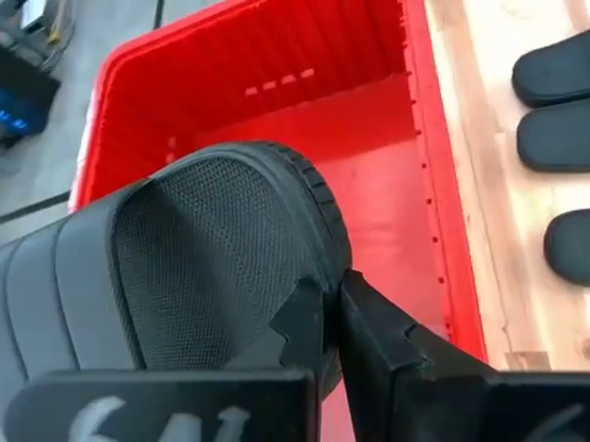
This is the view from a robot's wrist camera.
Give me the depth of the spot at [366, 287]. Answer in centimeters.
9.4 cm or so.
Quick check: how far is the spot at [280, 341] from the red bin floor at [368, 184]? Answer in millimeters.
It's about 510 mm.
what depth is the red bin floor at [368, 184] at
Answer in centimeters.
About 56.1 cm.
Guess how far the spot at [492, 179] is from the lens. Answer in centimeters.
Around 49.1 cm.
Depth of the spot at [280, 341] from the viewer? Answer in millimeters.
It's about 67 mm away.
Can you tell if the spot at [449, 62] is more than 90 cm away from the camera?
no
